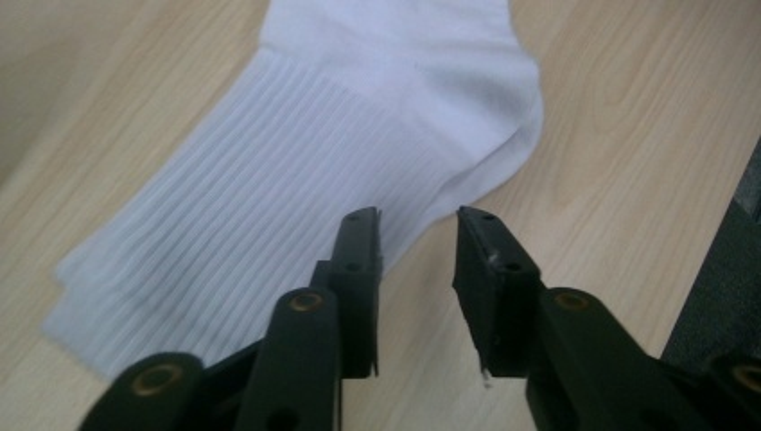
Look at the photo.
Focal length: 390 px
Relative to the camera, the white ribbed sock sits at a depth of 5.6 inches.
